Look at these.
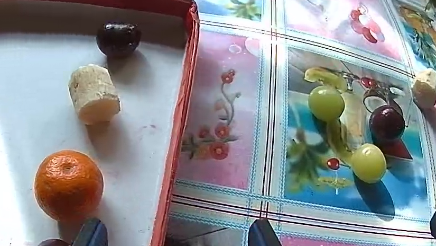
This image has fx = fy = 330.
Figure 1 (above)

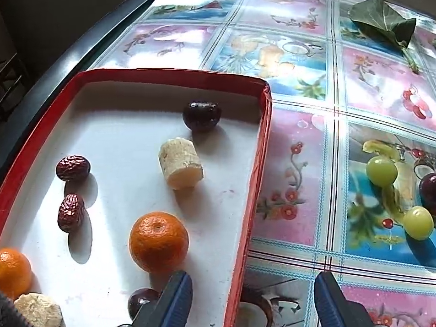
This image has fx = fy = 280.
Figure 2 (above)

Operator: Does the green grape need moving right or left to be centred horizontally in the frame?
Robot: left
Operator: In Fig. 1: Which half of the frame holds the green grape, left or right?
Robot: right
